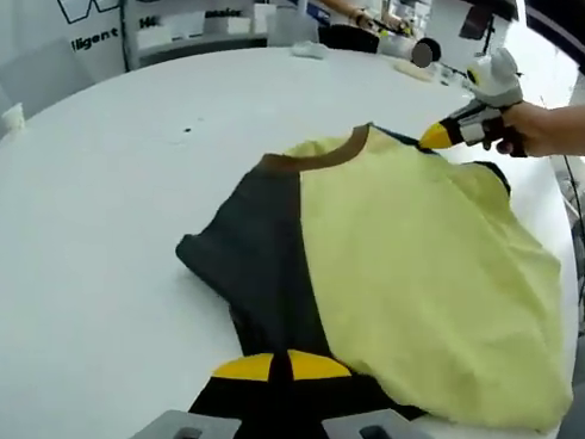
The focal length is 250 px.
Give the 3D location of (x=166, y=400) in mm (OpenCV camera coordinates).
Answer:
(-72, 103, 104)

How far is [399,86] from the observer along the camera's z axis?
66.0 cm

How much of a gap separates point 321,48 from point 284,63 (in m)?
0.23

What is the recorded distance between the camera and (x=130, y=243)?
0.570ft

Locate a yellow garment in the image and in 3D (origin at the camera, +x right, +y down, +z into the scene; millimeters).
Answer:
[408, 263], at (83, 30, 165)

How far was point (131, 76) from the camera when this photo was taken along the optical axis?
0.54 m

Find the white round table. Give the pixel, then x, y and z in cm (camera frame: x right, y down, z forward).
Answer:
[74, 263], at (-18.3, 3.3, 15.1)

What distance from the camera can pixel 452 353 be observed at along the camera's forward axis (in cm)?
11.4

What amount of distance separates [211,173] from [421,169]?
0.744ft

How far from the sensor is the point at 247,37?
170.8 centimetres

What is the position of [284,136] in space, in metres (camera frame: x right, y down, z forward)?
(-0.010, -0.105, 0.309)

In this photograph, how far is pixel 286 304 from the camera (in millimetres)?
130

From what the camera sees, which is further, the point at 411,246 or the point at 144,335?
the point at 411,246

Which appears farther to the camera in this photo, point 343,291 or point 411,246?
point 411,246

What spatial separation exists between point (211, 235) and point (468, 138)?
0.32 m

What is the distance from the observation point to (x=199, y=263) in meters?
0.14

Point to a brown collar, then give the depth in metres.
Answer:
[318,161], 0.242 metres

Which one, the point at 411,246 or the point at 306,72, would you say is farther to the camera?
the point at 306,72

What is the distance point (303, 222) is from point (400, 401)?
0.450ft

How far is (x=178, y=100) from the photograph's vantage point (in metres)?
0.38
